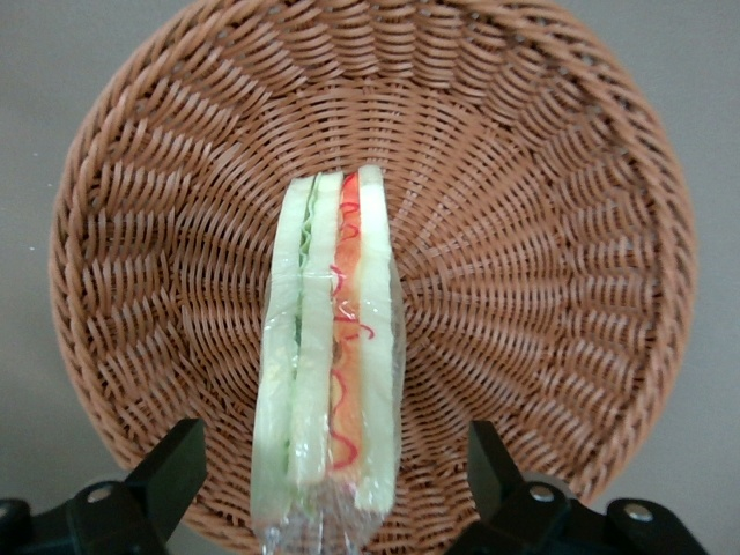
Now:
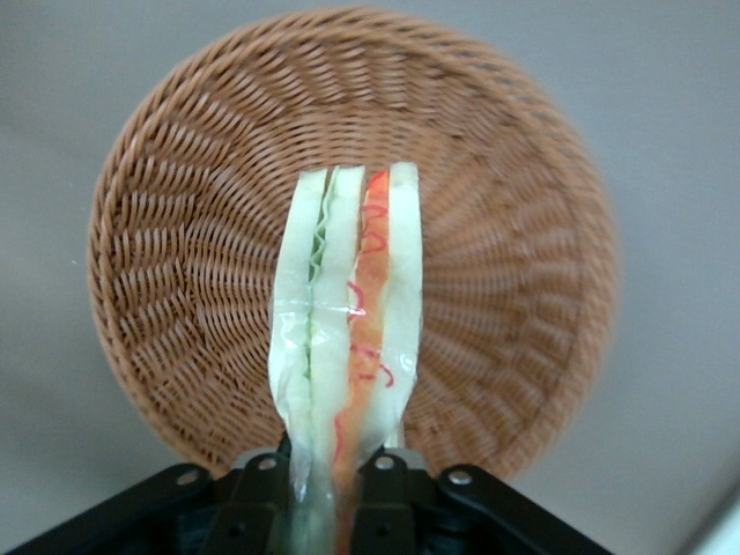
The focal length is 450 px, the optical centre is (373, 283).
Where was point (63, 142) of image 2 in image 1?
[29, 102]
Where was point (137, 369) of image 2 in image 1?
[103, 383]
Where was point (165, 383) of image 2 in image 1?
[138, 401]
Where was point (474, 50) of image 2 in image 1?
[548, 16]
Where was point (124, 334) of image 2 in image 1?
[90, 339]
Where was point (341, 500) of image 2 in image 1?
moved
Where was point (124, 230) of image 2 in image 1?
[101, 209]
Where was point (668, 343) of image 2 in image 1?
[718, 376]
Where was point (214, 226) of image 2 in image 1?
[212, 213]
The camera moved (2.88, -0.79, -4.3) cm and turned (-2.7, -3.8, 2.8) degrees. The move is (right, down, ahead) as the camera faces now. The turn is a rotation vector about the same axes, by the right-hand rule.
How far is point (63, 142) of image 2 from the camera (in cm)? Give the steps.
In image 1: (29, 102)
Lens distortion: small
Without the rotation = (29, 102) rotated by (2.7, 3.8, -2.8) degrees = (60, 102)
Shift in y = 102 - 142 = -40 px
Pixels from centre = 102 - 283 = -181 px
Depth = (focal length · move down - pixels from centre · move ahead) / shift = (450 · (-0.79) - (-181) · (-4.3)) / (-40) = (-355.5 - 778.3) / (-40) = -1133.8 / (-40) = 28.3 cm
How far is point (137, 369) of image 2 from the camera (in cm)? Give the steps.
In image 1: (103, 383)
Lens distortion: small
Without the rotation = (103, 383) rotated by (2.7, 3.8, -2.8) degrees = (149, 370)
Shift in x = 149 - 137 = 12 px
Pixels from centre = 149 - 373 = -224 px
Depth = (focal length · move right - pixels from centre · move ahead) / shift = (450 · 2.88 - (-224) · (-4.3)) / 12 = (1296 - 963.2) / 12 = 332.8 / 12 = 27.7 cm
